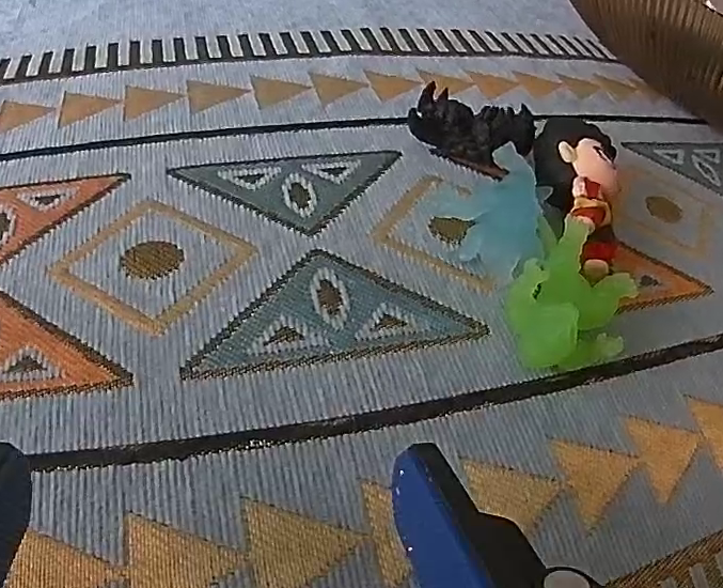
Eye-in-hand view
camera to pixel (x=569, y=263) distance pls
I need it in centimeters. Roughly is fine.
18 centimeters

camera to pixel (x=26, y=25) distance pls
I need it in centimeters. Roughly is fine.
29 centimeters

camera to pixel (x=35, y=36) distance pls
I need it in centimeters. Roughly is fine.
28 centimeters

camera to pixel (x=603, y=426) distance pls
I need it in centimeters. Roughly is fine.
17 centimeters

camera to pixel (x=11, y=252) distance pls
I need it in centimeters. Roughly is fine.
18 centimeters

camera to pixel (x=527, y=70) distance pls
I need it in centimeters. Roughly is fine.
31 centimeters

